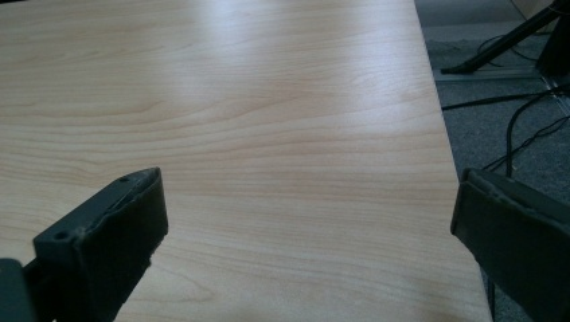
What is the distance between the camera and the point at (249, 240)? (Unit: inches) 5.3 inches from the camera.
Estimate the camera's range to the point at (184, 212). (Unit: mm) About 151 millimeters.
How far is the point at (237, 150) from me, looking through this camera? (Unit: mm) The depth is 176 millimeters.
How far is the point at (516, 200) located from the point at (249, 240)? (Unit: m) About 0.100 meters apart.
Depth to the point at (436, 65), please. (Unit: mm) It's 1325 millimeters away.
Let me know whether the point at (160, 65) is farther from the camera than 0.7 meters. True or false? False.
